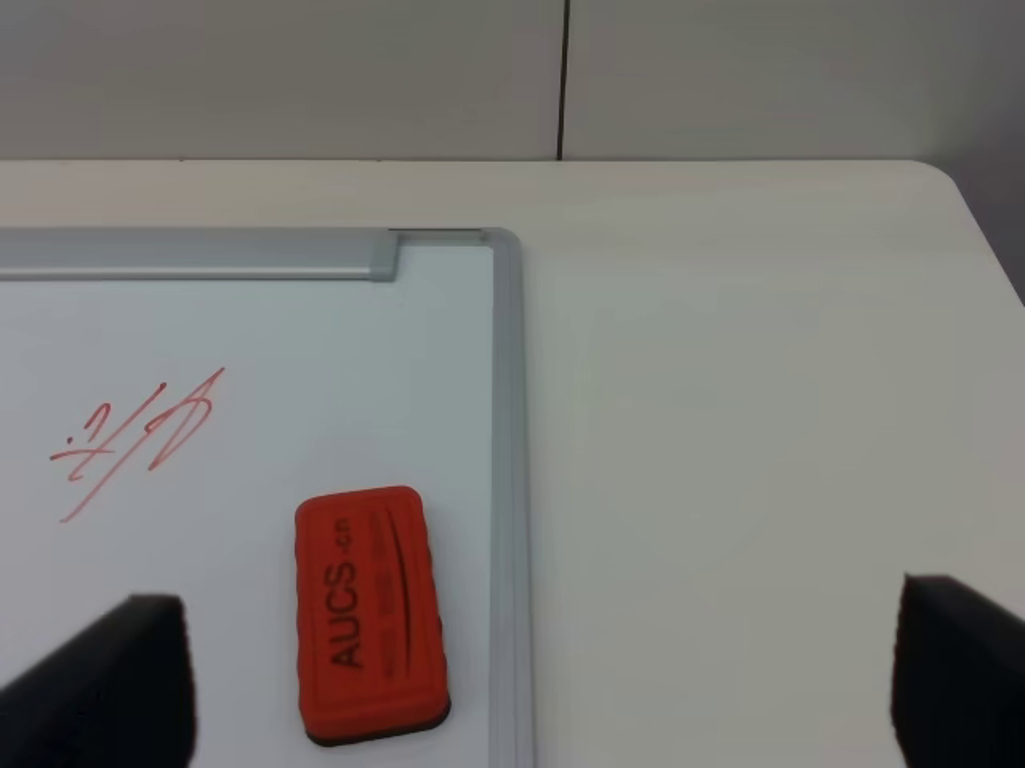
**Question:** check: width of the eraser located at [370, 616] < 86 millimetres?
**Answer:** Yes

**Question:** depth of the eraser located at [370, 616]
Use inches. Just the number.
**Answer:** 14.9

